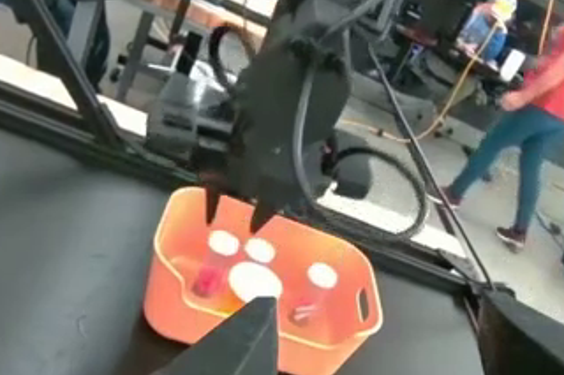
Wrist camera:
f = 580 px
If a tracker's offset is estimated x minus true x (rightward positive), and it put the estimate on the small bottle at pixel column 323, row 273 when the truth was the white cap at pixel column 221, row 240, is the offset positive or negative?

Positive.

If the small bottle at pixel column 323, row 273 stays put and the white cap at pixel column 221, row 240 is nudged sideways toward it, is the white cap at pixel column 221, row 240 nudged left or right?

Right.

